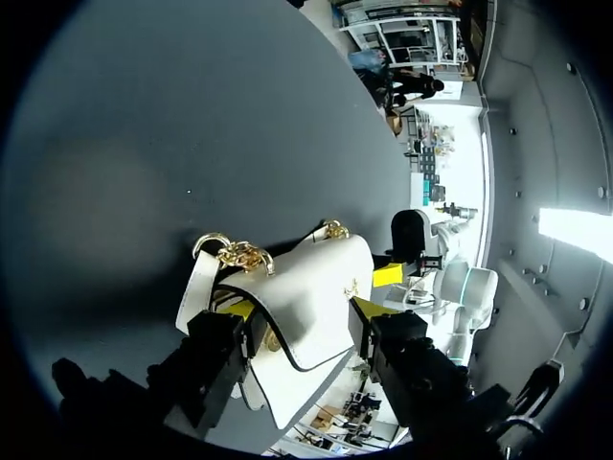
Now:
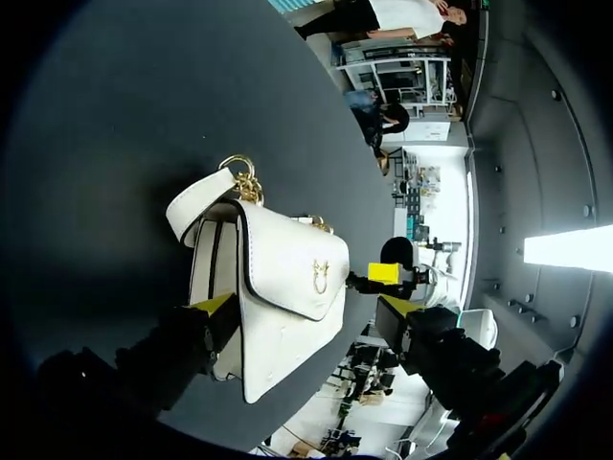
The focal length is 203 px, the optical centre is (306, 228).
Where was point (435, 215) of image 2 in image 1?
[450, 175]
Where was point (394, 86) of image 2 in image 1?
[401, 45]
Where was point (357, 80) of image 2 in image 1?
[362, 40]
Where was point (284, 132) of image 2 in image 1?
[290, 136]
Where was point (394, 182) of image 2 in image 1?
[407, 141]
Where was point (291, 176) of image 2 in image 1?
[303, 186]
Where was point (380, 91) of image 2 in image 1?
[388, 50]
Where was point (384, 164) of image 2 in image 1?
[397, 123]
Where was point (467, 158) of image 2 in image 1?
[481, 118]
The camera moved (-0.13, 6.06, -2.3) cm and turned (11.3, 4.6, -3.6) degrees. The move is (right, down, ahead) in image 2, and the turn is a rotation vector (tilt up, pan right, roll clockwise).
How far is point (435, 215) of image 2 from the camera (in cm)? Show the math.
Match in image 1: (450, 175)
Lens distortion: too large to triangulate
Depth ≈ 476.2 cm
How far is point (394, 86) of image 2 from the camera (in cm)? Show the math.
Match in image 1: (401, 45)
Lens distortion: too large to triangulate
Depth ≈ 282.5 cm
